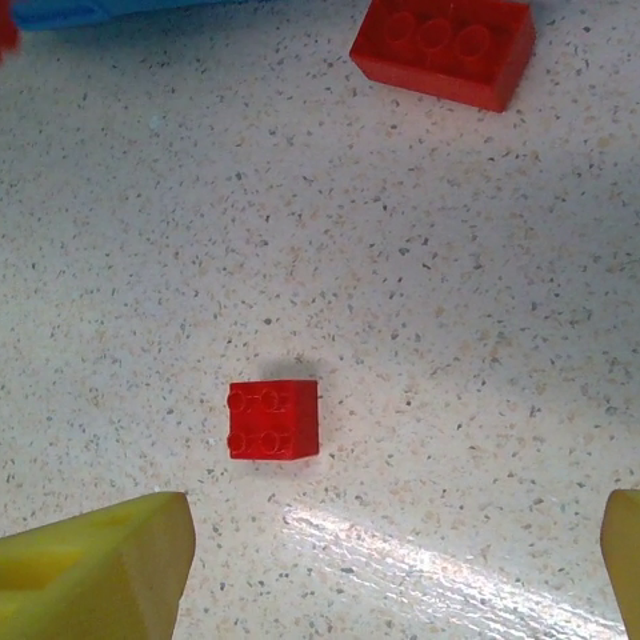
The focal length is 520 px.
Prompt: After a vertical flip of this frame, where would the flat red lego at (x=444, y=50) appear: right or left?
Response: right

Prompt: Which way should the flat red lego at (x=444, y=50) be pushed to move it toward the middle of the photo, right or left?
Response: left

